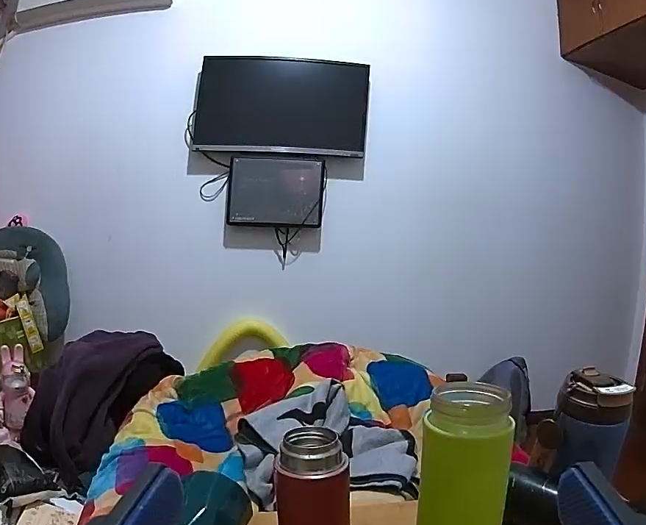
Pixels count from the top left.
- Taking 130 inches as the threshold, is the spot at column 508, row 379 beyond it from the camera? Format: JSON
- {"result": false}
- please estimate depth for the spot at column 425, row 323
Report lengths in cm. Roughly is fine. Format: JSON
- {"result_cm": 208}
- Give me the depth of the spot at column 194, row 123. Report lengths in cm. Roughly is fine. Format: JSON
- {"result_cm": 186}
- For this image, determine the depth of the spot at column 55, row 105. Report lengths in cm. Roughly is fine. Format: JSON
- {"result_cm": 182}
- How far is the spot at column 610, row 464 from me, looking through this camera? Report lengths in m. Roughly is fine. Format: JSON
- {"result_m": 0.36}
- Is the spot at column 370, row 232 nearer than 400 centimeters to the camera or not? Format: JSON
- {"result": true}
